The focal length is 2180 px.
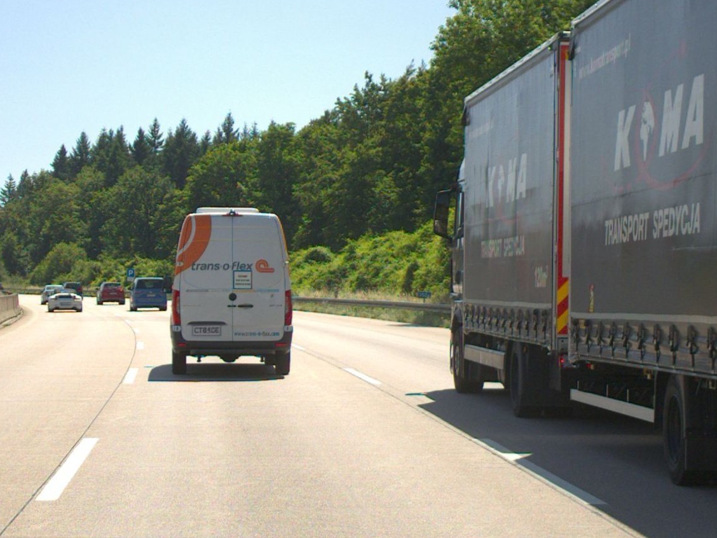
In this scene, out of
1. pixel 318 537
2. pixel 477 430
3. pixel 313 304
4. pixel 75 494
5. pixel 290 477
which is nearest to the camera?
pixel 318 537

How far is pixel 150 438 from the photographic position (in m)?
21.6

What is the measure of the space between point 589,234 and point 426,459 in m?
2.73

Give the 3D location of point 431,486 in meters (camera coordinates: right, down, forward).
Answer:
(0.57, 1.67, 16.86)

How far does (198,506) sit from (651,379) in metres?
6.93

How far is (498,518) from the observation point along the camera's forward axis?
1457 cm

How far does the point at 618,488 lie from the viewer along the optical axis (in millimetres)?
16942

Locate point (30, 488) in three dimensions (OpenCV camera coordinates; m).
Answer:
(-2.48, 1.65, 16.36)

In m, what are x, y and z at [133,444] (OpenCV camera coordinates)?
(-2.14, 1.66, 20.66)

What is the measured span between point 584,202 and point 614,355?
1.46 m

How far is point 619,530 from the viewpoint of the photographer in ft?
45.9

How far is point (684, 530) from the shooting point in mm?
14001

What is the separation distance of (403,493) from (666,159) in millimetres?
3432

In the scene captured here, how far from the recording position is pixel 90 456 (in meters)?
19.3

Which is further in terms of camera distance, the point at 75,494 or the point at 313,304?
the point at 313,304

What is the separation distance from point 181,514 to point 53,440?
6.78 m

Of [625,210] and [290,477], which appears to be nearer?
[290,477]

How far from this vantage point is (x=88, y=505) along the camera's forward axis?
1520 centimetres

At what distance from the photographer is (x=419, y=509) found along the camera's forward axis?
49.8 ft

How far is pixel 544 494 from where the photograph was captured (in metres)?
16.2

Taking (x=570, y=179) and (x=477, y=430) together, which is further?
(x=477, y=430)

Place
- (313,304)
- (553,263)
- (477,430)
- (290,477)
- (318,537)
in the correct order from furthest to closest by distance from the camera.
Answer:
1. (313,304)
2. (477,430)
3. (553,263)
4. (290,477)
5. (318,537)

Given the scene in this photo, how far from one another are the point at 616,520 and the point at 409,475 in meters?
3.49
